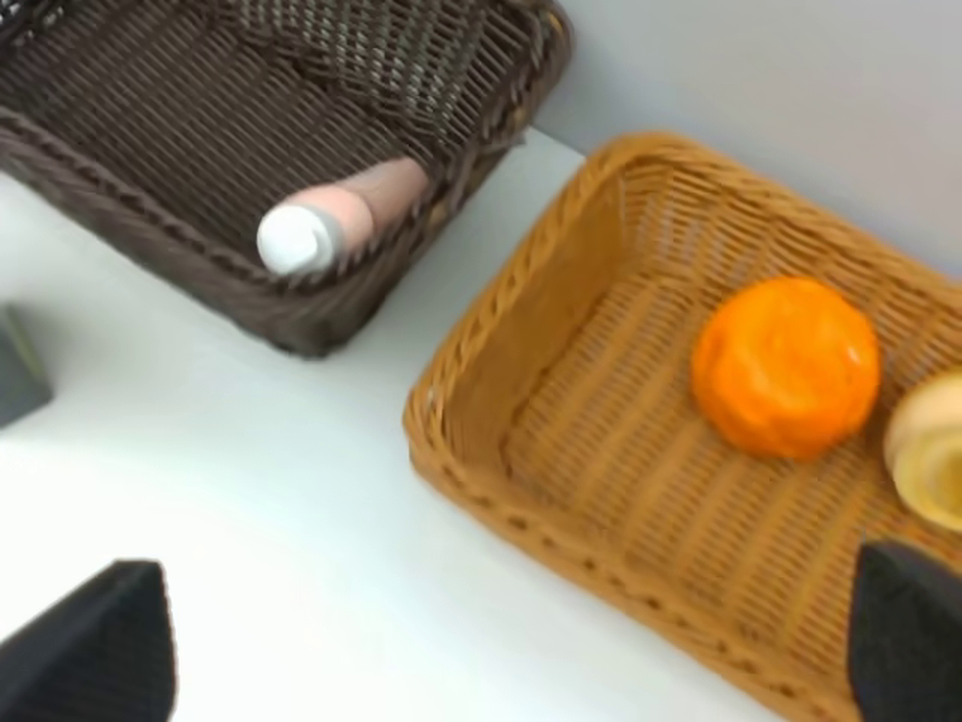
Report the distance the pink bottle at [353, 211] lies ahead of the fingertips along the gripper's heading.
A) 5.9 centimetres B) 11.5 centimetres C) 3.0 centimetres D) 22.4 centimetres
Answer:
D)
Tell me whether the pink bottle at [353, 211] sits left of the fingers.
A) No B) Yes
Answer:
B)
